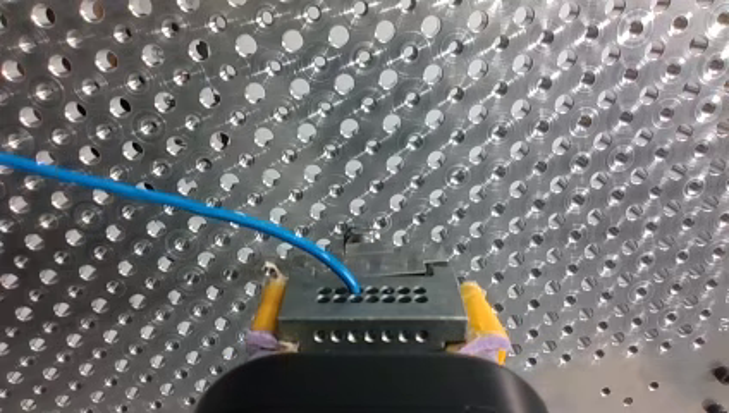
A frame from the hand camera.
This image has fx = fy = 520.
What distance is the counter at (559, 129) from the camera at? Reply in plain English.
From where the picture was taken, the counter at (559, 129) is about 9.7 inches away.
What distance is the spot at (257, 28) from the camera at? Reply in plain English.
From where the picture was taken, the spot at (257, 28) is about 8.7 inches away.
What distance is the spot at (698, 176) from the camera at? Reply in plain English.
From where the picture was taken, the spot at (698, 176) is about 10.3 inches away.
